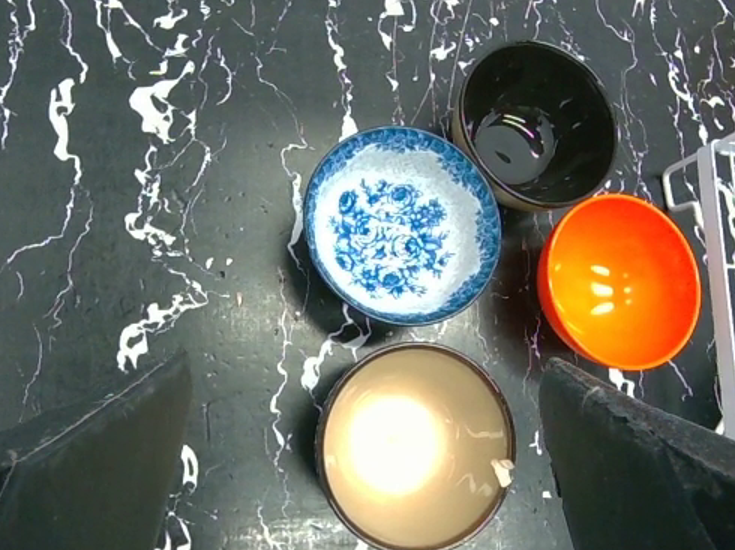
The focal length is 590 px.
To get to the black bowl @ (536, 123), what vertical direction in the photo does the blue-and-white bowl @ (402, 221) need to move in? up
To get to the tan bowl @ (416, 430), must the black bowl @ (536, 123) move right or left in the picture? left
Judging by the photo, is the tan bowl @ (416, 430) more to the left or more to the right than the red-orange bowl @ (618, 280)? left
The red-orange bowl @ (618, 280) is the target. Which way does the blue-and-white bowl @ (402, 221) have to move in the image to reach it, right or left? right
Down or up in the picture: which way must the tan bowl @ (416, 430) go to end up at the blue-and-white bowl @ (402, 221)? up
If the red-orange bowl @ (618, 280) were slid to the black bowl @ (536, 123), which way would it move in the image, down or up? up
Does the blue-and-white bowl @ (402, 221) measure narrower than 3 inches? no
